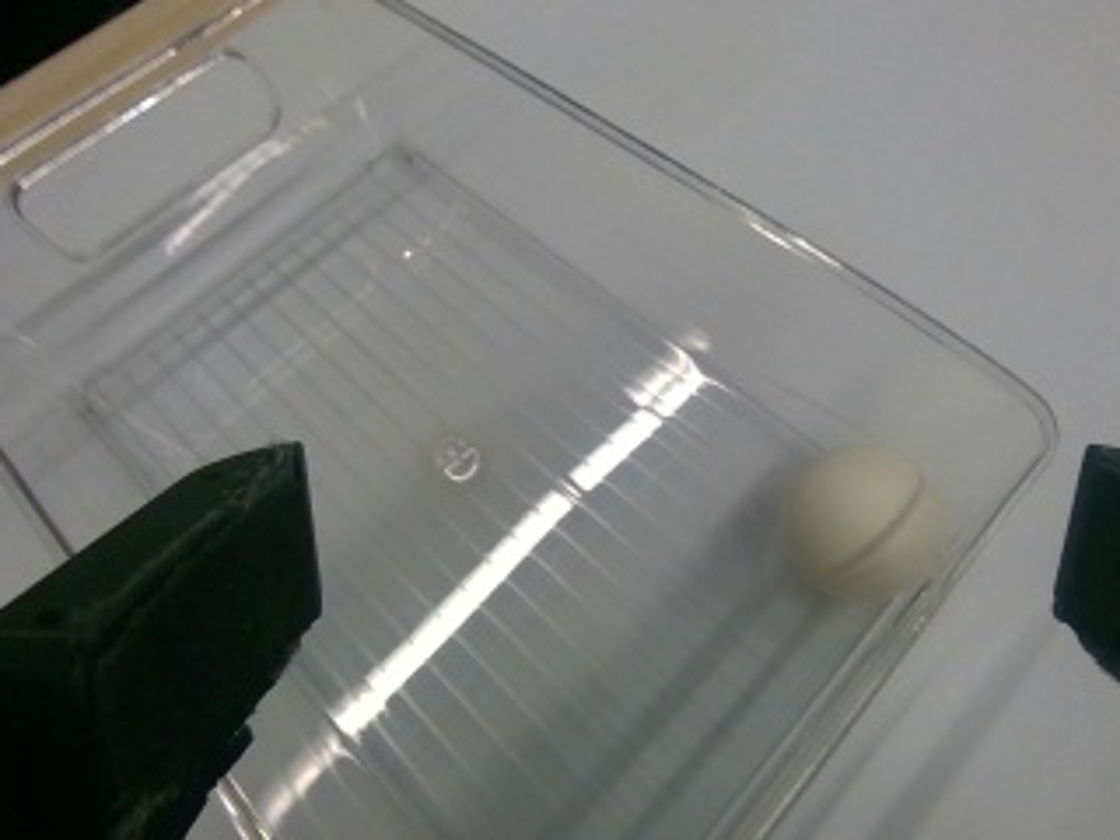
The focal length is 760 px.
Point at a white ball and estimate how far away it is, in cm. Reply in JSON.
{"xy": [862, 509], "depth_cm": 18.1}
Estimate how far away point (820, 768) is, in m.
0.198
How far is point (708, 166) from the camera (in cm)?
29.5
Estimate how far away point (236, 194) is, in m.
0.312
